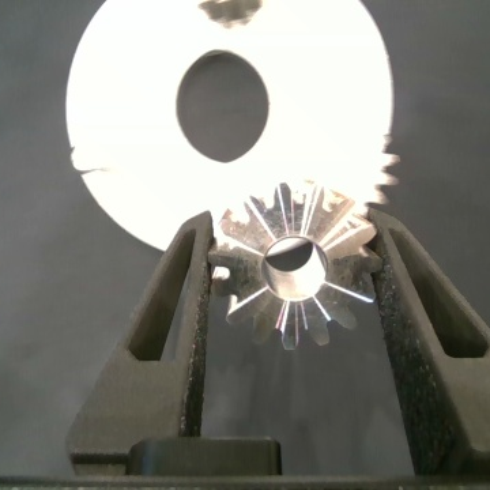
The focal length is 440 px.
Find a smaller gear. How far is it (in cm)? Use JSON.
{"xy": [275, 286], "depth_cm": 11.1}
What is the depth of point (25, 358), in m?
0.225
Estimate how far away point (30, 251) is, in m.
0.220
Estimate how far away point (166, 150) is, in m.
0.205
